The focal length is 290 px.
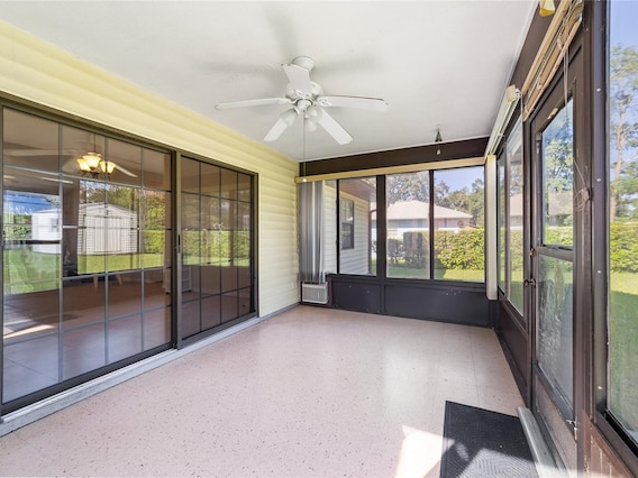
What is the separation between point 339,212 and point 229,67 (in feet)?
10.0

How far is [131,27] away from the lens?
1995 mm

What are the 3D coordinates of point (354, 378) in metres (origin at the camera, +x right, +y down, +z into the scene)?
(0.33, 1.27, 2.59)

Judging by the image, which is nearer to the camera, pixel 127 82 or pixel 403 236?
pixel 127 82

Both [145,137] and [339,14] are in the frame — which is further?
[145,137]

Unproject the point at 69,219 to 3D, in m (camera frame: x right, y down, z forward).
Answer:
(-2.00, -0.16, 2.41)

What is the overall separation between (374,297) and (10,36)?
4.65 meters

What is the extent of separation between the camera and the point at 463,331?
3753 mm

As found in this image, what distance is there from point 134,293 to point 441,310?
12.8ft

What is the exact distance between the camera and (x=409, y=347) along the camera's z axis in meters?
3.29

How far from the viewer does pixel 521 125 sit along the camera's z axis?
7.04 feet

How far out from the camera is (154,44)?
2.15m

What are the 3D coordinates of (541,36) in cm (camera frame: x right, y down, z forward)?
(130, -118, 161)

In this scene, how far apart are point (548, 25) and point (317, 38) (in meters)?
1.38

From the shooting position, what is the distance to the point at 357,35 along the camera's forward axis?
1.97m

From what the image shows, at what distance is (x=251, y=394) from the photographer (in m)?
2.37

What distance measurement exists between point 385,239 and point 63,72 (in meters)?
4.04

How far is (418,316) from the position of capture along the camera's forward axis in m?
4.35

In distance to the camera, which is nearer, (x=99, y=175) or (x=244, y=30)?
(x=244, y=30)

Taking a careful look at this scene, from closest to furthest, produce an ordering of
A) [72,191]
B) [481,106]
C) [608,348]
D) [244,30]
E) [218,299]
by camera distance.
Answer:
[608,348]
[244,30]
[72,191]
[481,106]
[218,299]

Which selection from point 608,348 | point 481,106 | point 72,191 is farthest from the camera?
point 481,106

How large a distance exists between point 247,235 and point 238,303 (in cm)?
99

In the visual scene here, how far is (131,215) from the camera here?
113 inches
